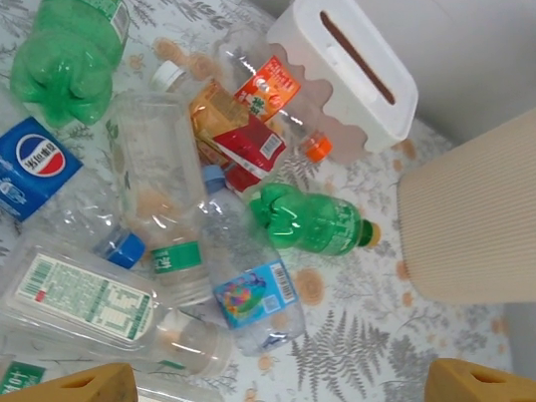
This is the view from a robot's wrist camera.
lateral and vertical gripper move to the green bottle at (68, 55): left 13.8 cm and up 6.9 cm
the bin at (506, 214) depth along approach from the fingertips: 33.3 cm
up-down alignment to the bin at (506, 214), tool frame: down 9.3 cm
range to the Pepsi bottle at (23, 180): 23.0 cm
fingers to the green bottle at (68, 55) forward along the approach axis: 20.8 cm
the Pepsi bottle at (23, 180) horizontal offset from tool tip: left 15.1 cm
